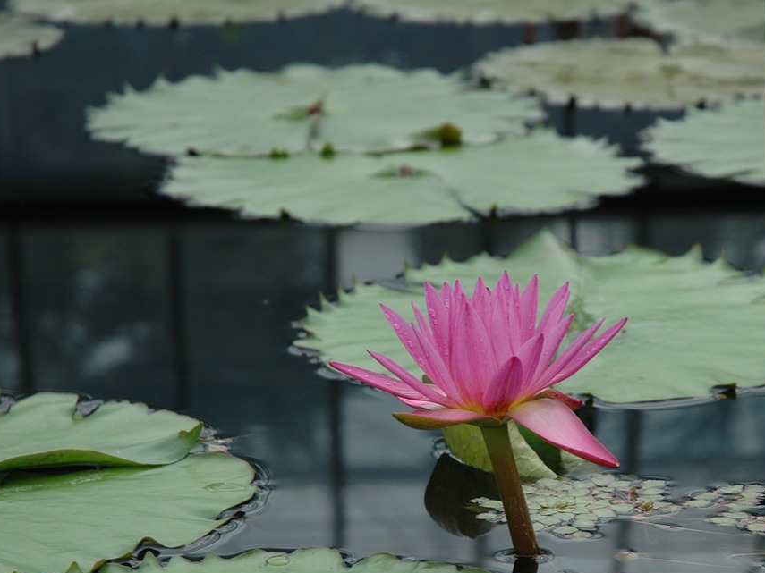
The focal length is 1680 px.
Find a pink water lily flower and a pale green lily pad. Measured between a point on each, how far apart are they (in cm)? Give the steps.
Pink water lily flower: pixel (491, 362), depth ≈ 81.4 cm
Pale green lily pad: pixel (634, 286), depth ≈ 118.9 cm
Difference across the image ≈ 11.6 cm
Depth difference = 118.9 − 81.4 = 37.5 cm
Distance = √(difference across the image² + depth difference²) = √(11.6² + 37.5²) = 39.3 cm
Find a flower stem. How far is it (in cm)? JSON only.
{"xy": [511, 490], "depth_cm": 85.4}
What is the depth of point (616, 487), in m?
0.95
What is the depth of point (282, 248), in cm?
136.9
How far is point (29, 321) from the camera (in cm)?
126.2
